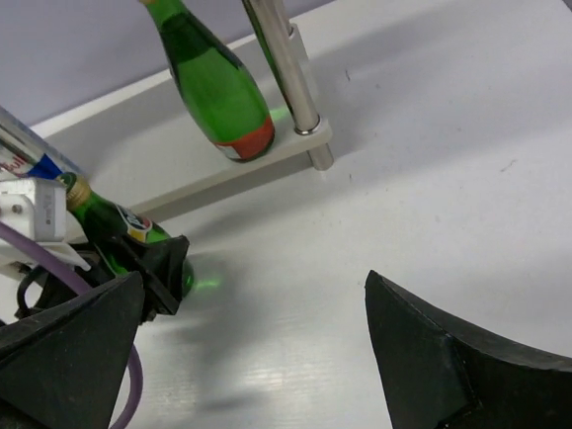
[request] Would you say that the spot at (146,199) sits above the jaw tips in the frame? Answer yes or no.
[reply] Yes
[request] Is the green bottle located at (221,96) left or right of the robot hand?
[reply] Left
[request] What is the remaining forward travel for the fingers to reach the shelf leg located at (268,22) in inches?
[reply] Around 8.9 inches
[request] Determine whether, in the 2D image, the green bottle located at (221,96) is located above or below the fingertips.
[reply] Above
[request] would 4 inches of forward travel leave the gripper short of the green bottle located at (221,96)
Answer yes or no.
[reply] Yes
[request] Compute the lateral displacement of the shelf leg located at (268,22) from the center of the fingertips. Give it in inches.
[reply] 0.2 inches to the right
